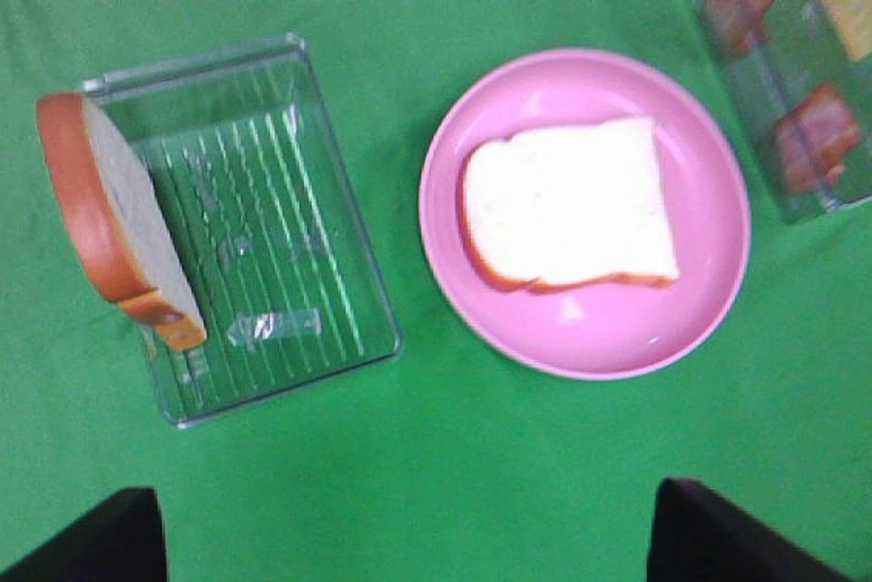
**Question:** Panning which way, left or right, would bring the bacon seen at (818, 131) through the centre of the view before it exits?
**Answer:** right

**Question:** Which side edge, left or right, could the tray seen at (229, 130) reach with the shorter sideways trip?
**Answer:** left

